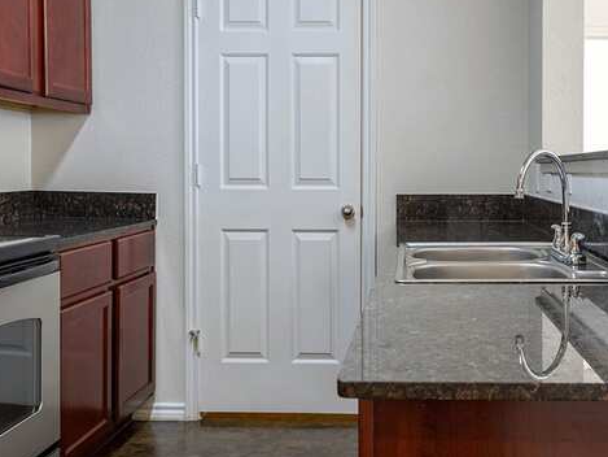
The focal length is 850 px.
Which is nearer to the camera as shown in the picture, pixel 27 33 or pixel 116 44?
pixel 27 33

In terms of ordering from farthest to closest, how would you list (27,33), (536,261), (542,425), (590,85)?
(590,85) → (27,33) → (536,261) → (542,425)

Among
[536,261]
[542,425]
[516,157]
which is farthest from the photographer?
[516,157]

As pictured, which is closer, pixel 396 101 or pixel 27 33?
pixel 27 33

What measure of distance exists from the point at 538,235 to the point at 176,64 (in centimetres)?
172

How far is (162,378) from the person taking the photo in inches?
149

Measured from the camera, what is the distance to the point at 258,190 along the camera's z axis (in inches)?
147

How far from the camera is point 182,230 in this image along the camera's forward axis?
3.75 metres

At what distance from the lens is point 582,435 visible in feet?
3.59

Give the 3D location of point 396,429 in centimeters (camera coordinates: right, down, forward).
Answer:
(12, 26, 112)

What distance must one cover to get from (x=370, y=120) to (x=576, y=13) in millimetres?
936

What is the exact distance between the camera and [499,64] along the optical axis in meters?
3.67

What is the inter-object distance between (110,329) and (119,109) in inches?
42.4

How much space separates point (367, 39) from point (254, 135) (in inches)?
25.1

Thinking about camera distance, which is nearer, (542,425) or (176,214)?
(542,425)

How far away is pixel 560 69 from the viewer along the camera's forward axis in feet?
10.9

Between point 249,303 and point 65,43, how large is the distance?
1324mm

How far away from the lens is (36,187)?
3820 mm

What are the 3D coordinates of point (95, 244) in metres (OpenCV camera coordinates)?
(-0.73, 0.06, 2.99)

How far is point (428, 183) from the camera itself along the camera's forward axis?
3.72 metres

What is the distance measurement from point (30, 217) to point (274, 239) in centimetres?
106

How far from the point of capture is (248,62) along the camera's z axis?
371cm

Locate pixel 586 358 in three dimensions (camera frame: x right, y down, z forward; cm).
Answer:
(38, 17, 114)
